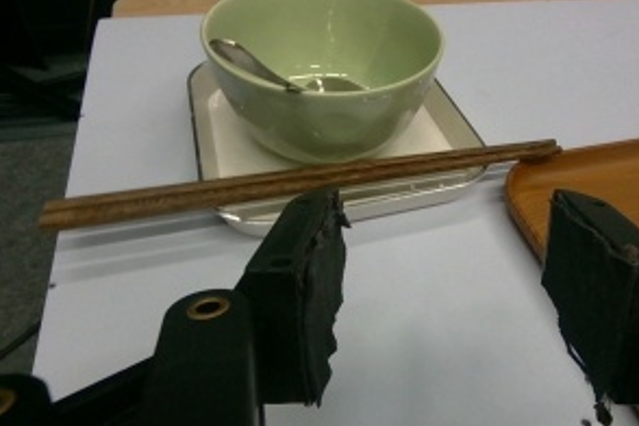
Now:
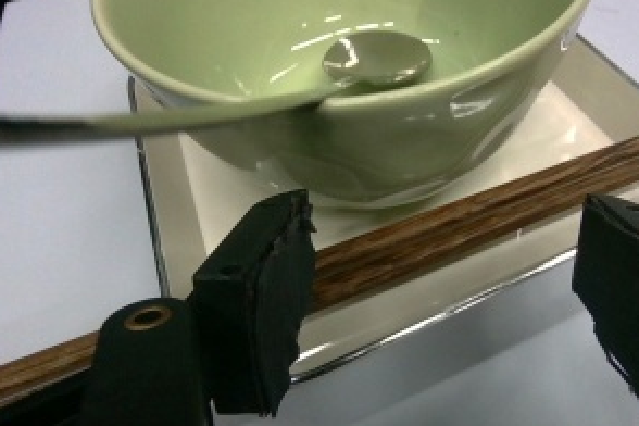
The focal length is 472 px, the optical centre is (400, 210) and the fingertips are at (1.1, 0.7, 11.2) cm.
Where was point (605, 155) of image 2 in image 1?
[439, 154]
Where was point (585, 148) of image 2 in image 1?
[433, 149]
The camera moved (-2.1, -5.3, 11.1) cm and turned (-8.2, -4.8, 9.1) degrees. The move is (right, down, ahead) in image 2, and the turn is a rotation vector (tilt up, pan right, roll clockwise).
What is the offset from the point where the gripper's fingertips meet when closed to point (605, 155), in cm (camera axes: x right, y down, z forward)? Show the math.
In image 1: (439, 154)
Lens distortion: small
Corrected for the turn = (439, 154) rotated by (8.2, 4.8, -9.1) degrees = (466, 74)
Parallax in x = 466 - 605 = -139 px
Pixels from centre = 466 - 400 = 66 px
Depth = (focal length * move right - pixels from centre * move ahead) / parallax = (472 * (-2.1) - 66 * 11.1) / (-139) = (-991.2 - 732.6) / (-139) = -1723.8 / (-139) = 12.4 cm
Right of the camera = (x - centre x) * depth / focal length = (605 - 400) * 12.4 / 472 = 5.4 cm
Down from the camera = (y - centre y) * depth / focal length = (155 - 210) * 12.4 / 472 = -1.4 cm
From the fingertips = (right, down, depth) - fingertips = (5.4, -1.4, 12.4) - (1.1, 0.7, 11.2) = (4.3, -2.1, 1.2) cm
Would closing now pinch that exact spot? no
